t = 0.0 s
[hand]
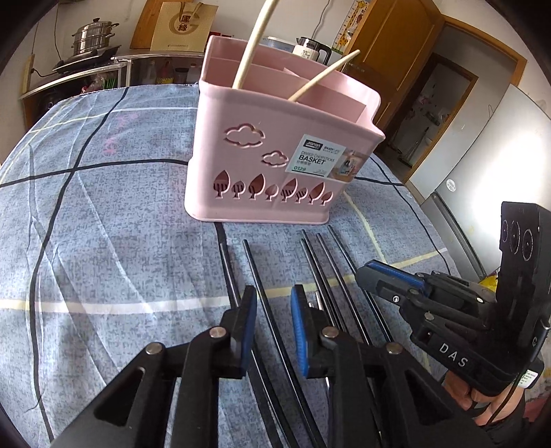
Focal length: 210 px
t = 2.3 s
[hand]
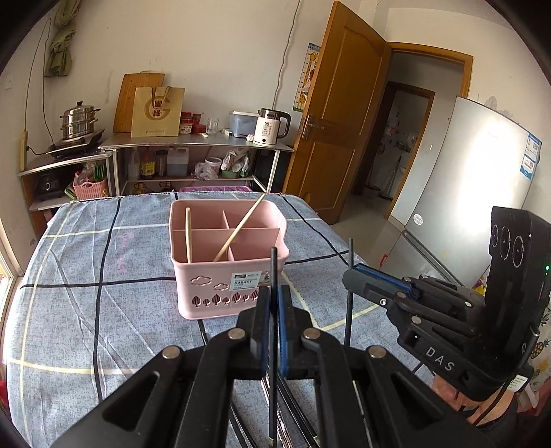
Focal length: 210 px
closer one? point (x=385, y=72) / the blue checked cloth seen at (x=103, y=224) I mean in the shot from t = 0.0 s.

The blue checked cloth seen at (x=103, y=224)

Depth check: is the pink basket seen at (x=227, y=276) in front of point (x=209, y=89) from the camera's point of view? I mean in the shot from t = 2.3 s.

Yes

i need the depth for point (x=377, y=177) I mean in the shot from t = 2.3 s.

333.7 centimetres

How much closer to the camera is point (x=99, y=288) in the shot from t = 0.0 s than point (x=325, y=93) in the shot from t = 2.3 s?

104.4 centimetres

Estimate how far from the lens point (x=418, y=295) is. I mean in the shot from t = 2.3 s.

13.1 centimetres

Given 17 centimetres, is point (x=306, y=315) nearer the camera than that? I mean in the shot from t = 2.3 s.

Yes

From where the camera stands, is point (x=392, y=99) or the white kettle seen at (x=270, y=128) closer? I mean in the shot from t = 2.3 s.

The white kettle seen at (x=270, y=128)

